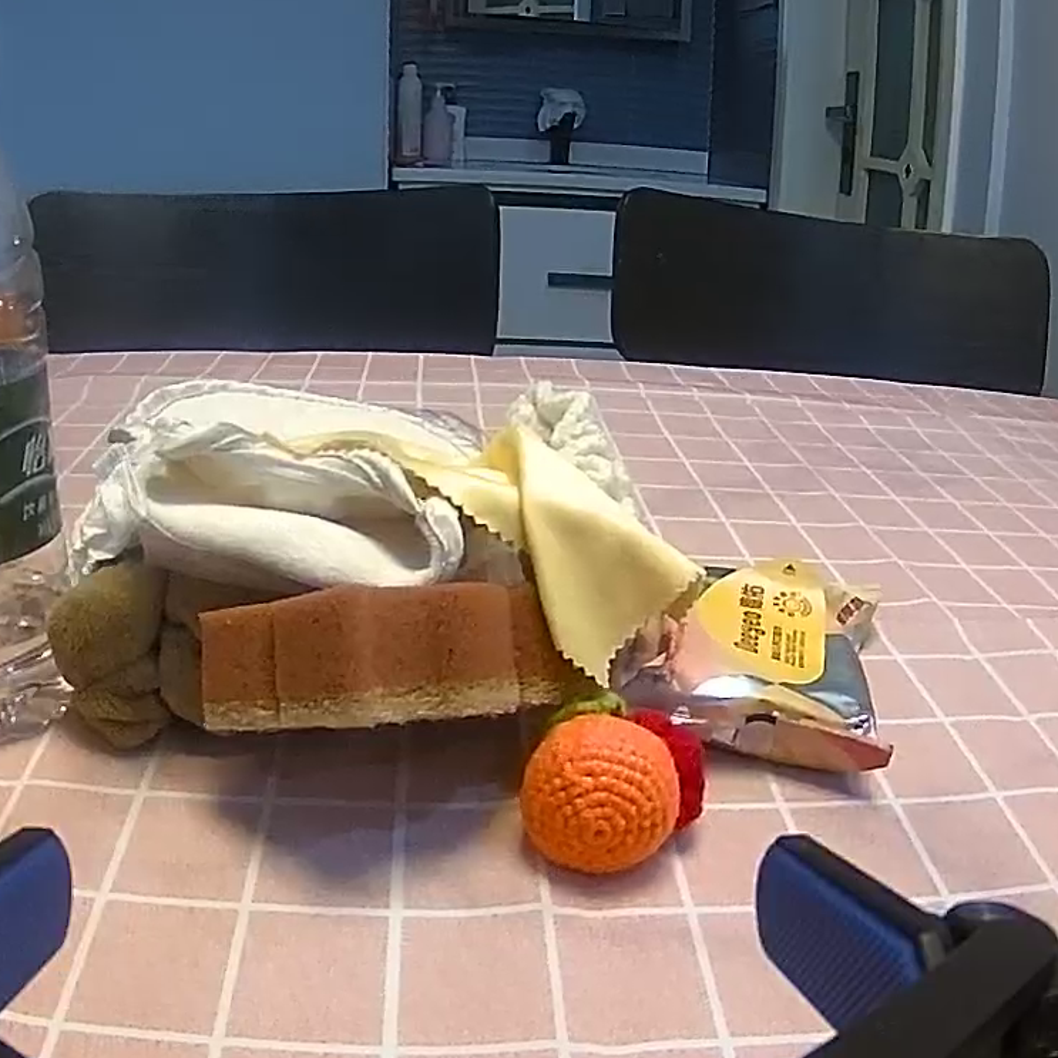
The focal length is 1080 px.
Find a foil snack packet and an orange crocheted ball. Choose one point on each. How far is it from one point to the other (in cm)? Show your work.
Foil snack packet: pixel (778, 682), depth ≈ 32.6 cm
Orange crocheted ball: pixel (600, 796), depth ≈ 26.2 cm
Gap across the image ≈ 7.2 cm
Depth gap = 32.6 - 26.2 = 6.4 cm
Straight-line distance = sqrt(gap across the image^2 + depth gap^2) = sqrt(7.2^2 + 6.4^2) = 9.6 cm
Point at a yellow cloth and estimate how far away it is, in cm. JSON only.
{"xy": [578, 554], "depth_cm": 29.1}
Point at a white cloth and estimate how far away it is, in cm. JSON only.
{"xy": [294, 511], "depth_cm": 30.6}
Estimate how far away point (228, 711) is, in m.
0.28
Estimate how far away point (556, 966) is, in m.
0.25
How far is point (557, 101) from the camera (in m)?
2.33
